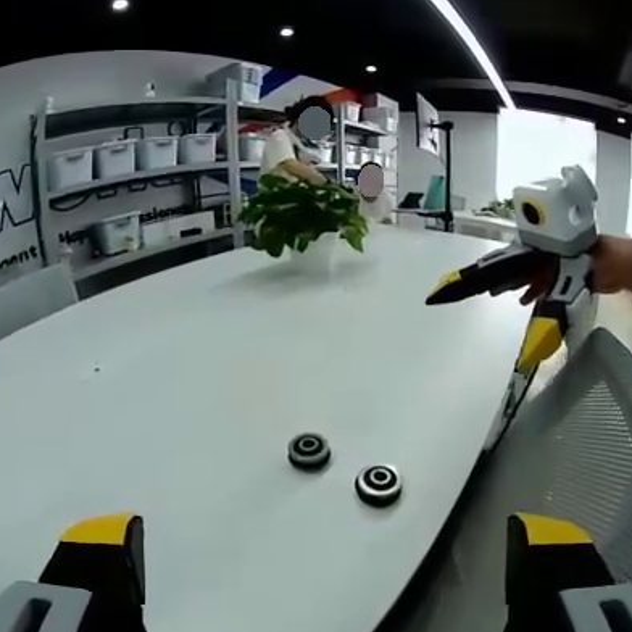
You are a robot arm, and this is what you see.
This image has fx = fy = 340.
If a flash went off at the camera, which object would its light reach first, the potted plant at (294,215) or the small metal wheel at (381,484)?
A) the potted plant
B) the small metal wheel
B) the small metal wheel
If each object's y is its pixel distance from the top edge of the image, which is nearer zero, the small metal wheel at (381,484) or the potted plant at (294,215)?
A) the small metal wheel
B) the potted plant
B) the potted plant
